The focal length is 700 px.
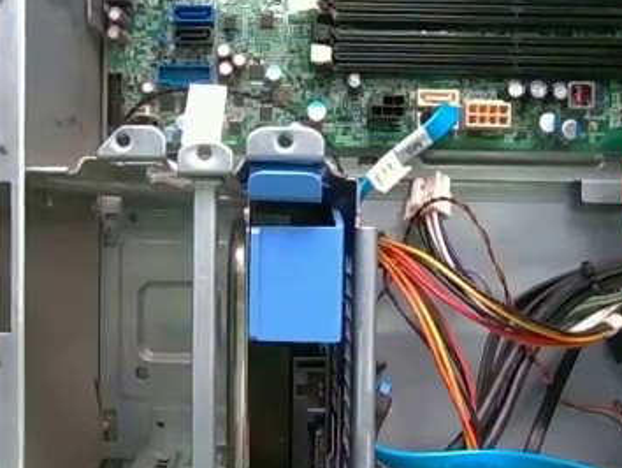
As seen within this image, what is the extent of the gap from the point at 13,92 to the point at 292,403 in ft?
0.306

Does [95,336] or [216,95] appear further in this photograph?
[95,336]

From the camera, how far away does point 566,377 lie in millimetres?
316

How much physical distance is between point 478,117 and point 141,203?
15.1cm

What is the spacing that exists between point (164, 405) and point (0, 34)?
0.206 m

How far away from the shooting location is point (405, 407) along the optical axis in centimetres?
31.7

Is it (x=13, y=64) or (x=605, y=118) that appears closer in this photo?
(x=13, y=64)

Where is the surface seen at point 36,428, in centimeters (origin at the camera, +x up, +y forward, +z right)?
(-6.1, 21.3, -8.7)

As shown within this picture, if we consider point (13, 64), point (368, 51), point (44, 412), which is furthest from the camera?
point (368, 51)

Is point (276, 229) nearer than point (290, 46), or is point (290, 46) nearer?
point (276, 229)

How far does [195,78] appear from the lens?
0.292 m

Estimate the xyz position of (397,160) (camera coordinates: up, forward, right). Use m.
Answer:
(0.026, 0.251, 0.031)

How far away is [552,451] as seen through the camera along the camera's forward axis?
320mm

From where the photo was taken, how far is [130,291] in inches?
12.25

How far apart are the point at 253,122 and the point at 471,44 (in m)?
0.097

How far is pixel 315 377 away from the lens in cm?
16.3

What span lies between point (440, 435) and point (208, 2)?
0.713ft

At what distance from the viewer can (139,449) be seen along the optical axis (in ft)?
1.018

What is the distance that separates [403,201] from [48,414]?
171 millimetres

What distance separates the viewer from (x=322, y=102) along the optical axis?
0.960 feet

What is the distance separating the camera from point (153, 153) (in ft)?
0.507

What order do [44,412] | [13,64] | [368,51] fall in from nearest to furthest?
[13,64]
[44,412]
[368,51]

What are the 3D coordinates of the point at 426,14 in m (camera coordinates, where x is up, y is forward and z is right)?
(0.091, 0.293, 0.048)
